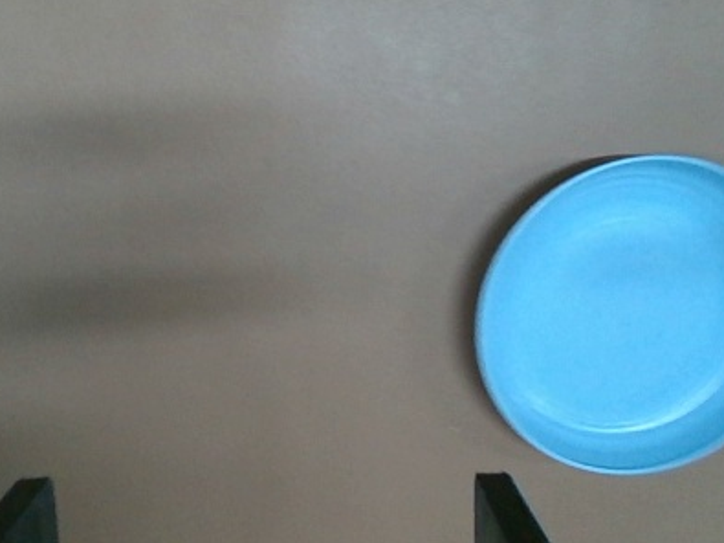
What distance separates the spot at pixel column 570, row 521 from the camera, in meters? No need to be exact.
That's 0.49 m.
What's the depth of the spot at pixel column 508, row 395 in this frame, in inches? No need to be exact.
About 17 in from the camera.
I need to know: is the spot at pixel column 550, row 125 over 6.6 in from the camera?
Yes
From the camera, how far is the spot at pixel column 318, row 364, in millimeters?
It's roughly 441 mm from the lens.
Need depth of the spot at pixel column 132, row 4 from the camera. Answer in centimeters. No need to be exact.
I'd say 37 cm.
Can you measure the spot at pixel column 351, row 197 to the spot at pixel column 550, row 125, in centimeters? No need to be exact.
They're about 12 cm apart.
